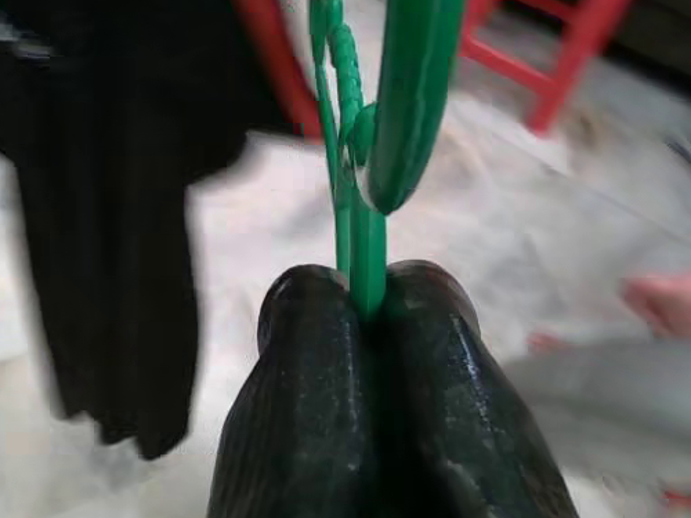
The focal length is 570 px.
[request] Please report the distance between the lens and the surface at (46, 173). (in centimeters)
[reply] 32.5
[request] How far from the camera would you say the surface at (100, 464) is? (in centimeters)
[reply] 79.5
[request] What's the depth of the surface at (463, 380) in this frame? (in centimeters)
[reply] 6.2
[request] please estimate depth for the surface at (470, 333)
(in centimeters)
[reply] 6.9
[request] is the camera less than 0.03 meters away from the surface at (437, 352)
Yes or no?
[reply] No.
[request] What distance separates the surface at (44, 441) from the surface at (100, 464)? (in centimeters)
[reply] 8.8
